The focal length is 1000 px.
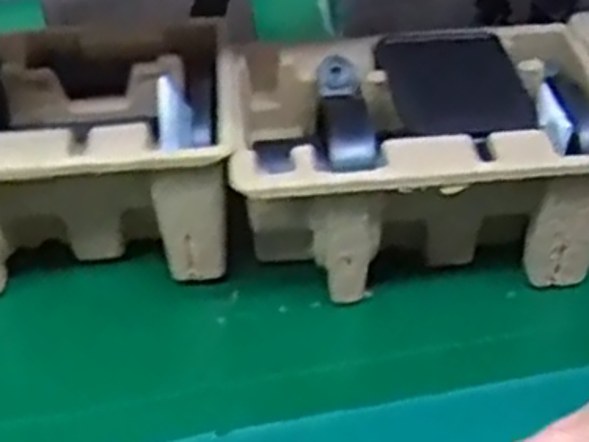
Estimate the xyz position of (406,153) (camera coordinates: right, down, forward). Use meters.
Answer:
(0.062, -0.037, 0.557)

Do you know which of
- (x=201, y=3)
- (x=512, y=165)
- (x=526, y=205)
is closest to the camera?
(x=512, y=165)

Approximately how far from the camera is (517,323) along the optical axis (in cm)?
61.4

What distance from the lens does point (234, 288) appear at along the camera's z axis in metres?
0.625

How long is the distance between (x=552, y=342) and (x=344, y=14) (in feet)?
1.061

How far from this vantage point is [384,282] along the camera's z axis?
635 mm

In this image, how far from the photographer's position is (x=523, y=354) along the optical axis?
0.611 metres

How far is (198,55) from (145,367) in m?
0.196

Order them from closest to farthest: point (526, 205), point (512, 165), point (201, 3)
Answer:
point (512, 165), point (526, 205), point (201, 3)

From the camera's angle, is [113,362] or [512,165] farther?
[113,362]

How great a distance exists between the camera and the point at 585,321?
0.624 m

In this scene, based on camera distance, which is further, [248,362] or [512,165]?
[248,362]

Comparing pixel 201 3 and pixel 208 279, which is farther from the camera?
pixel 201 3

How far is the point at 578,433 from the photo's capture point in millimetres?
367

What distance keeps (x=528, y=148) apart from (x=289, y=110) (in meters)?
0.164

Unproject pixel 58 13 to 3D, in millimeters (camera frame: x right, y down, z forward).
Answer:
(-161, -142, 687)

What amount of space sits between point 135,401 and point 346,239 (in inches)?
6.71

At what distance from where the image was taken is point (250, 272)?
629 millimetres

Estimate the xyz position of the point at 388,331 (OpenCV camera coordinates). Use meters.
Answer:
(0.056, 0.066, 0.599)

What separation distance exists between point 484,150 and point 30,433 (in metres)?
0.336

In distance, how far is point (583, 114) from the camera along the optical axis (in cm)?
58.4

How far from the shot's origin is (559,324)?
2.037 feet

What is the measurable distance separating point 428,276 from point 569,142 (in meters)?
0.119
